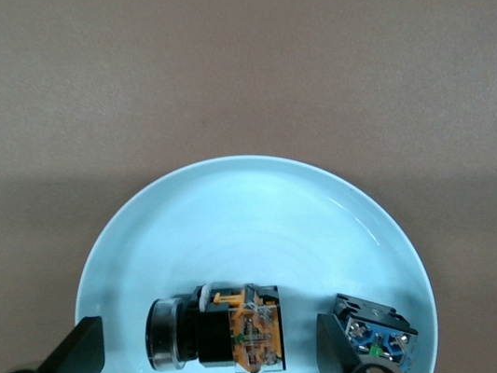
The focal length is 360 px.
Question: gripper goes 20 mm forward, fingertips short of the light blue plate at 251,210? Write 1 for yes and 0 for no.
Answer: 1

Question: In the image, should the light blue plate at 251,210 move up or down to reach the orange switch at 223,338?
Answer: down

Question: On which side of the light blue plate at 251,210 does the gripper appear in the picture, right or left?
Answer: left

